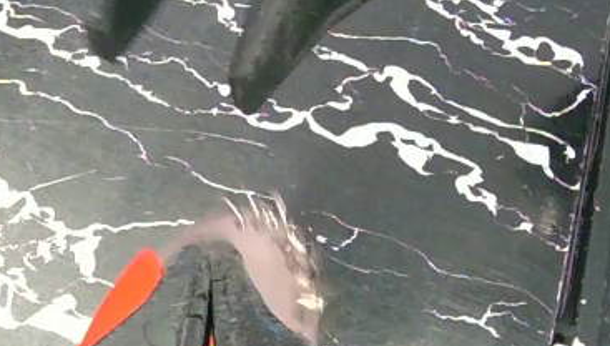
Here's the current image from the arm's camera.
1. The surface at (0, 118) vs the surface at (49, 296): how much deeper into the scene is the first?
1.8 in behind.
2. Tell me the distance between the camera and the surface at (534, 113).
It's 15.3 in away.
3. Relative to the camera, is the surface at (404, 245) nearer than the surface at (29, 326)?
no
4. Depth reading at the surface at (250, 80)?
About 5.0 in.
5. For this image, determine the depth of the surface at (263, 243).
12.2 in from the camera.
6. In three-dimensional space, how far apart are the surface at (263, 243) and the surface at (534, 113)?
They're about 6.6 in apart.
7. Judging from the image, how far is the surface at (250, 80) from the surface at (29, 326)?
roughly 7.4 in
